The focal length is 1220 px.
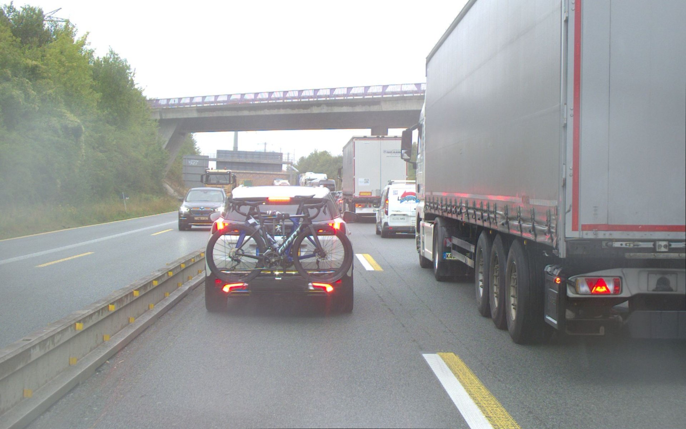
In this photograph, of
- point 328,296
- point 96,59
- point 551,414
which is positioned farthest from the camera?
point 96,59

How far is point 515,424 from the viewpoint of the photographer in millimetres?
8063

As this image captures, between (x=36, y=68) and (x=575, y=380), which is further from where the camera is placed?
(x=36, y=68)

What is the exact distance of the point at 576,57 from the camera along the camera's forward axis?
907 centimetres

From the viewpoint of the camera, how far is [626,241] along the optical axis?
11.3 metres

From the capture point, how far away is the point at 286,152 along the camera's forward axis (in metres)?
13.6

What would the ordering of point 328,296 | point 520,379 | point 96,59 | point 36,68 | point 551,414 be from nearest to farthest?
point 551,414
point 520,379
point 328,296
point 36,68
point 96,59

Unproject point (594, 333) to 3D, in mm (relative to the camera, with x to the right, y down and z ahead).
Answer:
(1901, 917, 9182)

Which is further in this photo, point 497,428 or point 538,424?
point 538,424

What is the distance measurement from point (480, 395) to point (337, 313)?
4726mm

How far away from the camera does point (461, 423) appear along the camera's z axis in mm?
8077

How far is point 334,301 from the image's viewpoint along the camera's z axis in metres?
13.6

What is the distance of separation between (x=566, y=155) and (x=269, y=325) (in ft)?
17.6

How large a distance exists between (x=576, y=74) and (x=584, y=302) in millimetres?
1699

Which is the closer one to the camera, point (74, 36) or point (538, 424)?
point (538, 424)

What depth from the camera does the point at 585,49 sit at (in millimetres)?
9077

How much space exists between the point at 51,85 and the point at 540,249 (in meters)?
56.0

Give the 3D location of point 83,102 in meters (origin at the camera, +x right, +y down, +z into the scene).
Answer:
(-15.64, -6.49, 74.47)

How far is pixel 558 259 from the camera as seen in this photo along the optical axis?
920cm

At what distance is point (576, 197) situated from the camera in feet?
30.0

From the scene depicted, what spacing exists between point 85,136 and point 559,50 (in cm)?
5534

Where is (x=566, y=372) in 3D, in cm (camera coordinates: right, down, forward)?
(173, 123, 935)

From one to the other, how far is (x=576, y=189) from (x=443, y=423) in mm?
2163
